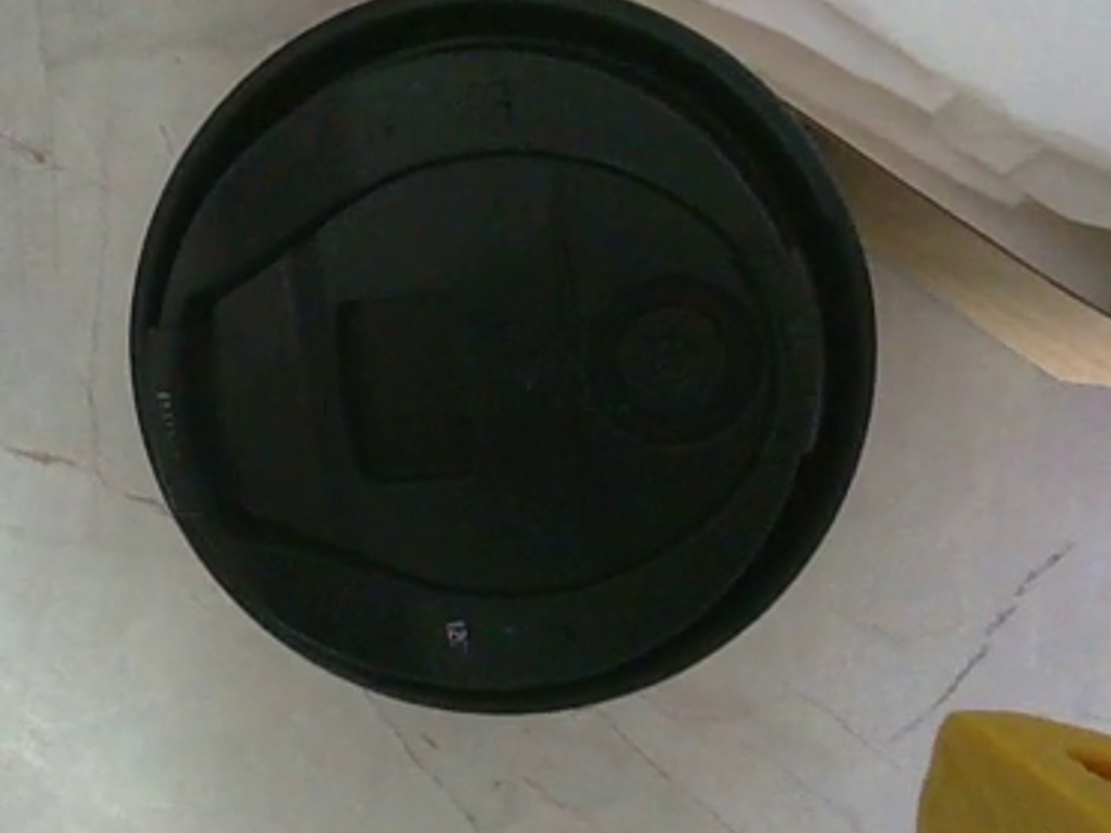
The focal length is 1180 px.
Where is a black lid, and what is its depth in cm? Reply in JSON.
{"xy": [507, 349], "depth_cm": 12.8}
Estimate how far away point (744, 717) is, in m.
0.21
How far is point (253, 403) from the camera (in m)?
0.13
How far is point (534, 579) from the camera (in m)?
0.13
